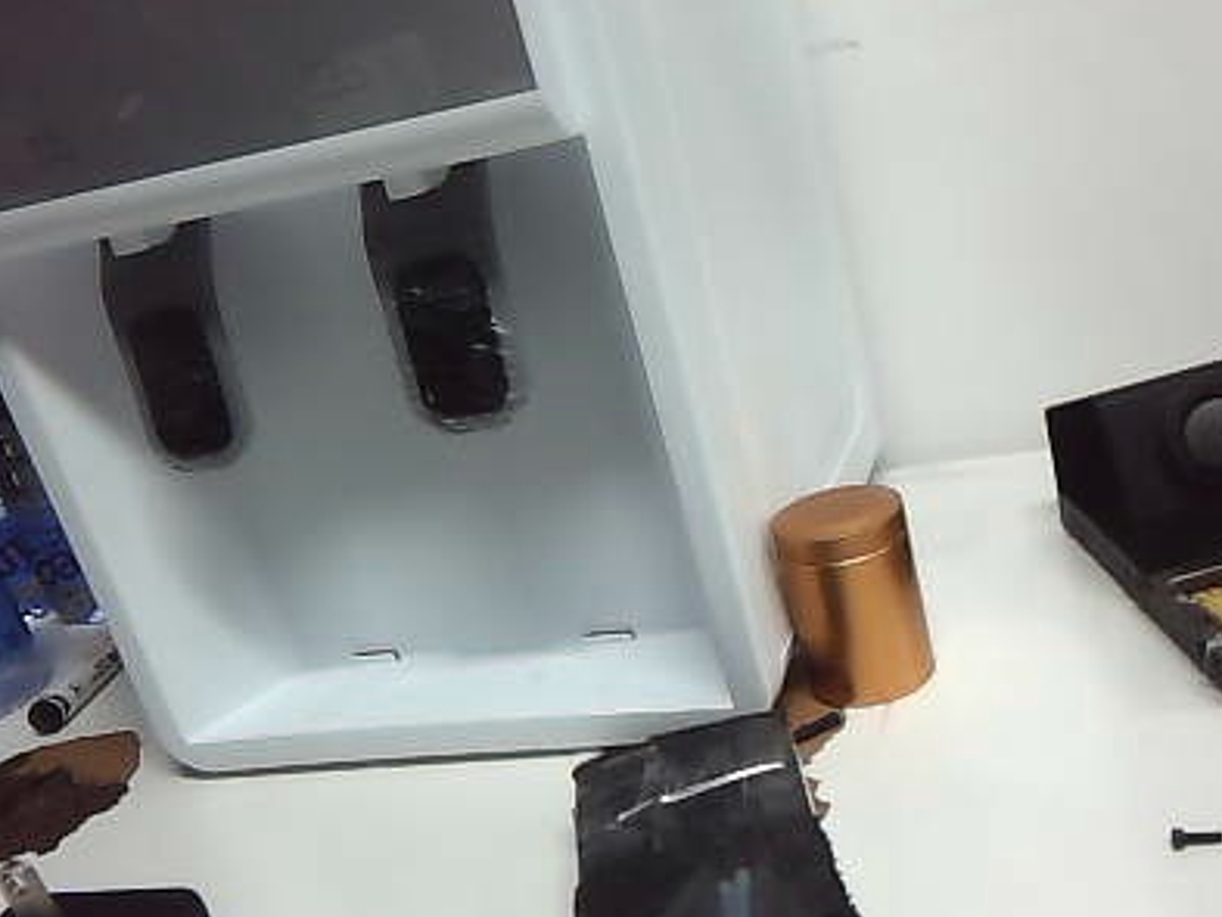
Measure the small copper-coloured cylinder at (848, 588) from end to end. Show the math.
Physical size: about 7.3 cm
Edge pixels: (829, 489), (871, 699)
Size in pixels = sqrt((871 - 829)^2 + (699 - 489)^2) = 214 px
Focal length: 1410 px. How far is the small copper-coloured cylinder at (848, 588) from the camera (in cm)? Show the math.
Distance from the camera = focal length * physical size / size in pixels = 1410 * 7.3 / 214 = 48.1 cm
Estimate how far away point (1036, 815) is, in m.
0.403
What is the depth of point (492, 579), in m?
0.527
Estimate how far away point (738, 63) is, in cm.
49.5
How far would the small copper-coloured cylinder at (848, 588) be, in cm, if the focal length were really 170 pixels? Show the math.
Distance from the camera = focal length * physical size / size in pixels = 170 * 7.3 / 214 = 5.8 cm
